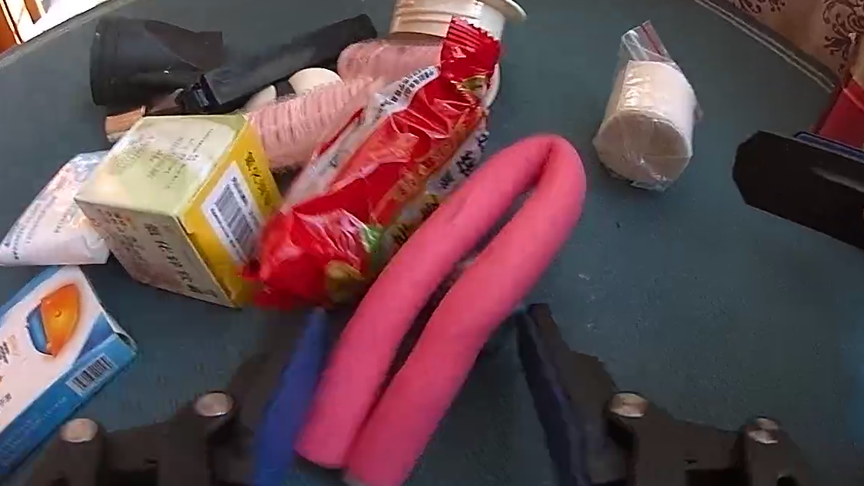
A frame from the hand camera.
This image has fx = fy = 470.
**Question:** One person says the white sachet seen at x=54, y=219 is left of the folded pink foam roller seen at x=453, y=304 in the camera view; another says right. Which word did the mistaken person use: left or right?
A: right
B: left
**Answer:** A

**Question:** If a spotlight crossed the photo starting at the left edge, would it light the yellow box seen at x=192, y=204 after or before lighting the centre?
A: before
B: after
**Answer:** A

**Question:** In top-left-origin pixel coordinates, is the y of the folded pink foam roller seen at x=453, y=304 minus the y of the white sachet seen at x=54, y=219 positive or negative?
A: negative
B: positive
**Answer:** B

**Question:** Which side of the image, right or left, is farther from the white sachet seen at x=54, y=219?
A: right
B: left
**Answer:** A

**Question:** Looking at a transparency of this image from the side where it reads correctly, is the yellow box seen at x=192, y=204 to the right or left?
A: left
B: right
**Answer:** A

**Question:** A crop window is centered on the folded pink foam roller seen at x=453, y=304. To re-center it on the pale pink hair roller seen at x=307, y=120, which way should it slide, left or right?
A: left
B: right
**Answer:** A

